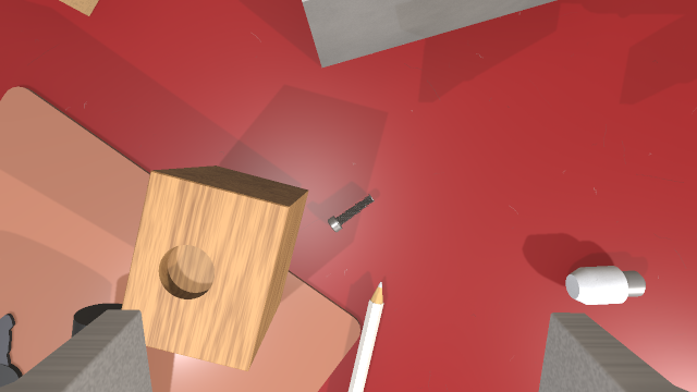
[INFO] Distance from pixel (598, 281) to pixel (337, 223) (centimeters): 15.0 cm
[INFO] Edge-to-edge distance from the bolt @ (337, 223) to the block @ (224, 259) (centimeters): 1.5 cm
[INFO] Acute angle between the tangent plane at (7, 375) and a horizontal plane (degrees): 0 degrees
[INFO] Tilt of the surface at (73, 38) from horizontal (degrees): 0 degrees
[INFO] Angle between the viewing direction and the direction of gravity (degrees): 6 degrees
